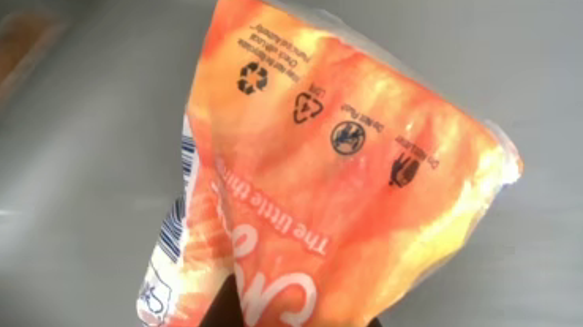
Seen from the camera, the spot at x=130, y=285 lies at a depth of 0.164 meters.
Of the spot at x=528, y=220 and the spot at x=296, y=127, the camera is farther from the spot at x=528, y=220.
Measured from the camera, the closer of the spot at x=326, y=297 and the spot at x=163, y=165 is the spot at x=326, y=297.
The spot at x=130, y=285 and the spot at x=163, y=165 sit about 0.039 meters from each other.
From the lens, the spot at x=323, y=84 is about 0.082 meters away.
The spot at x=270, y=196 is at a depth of 0.080 meters.
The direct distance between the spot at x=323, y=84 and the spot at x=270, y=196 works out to 0.020 meters.
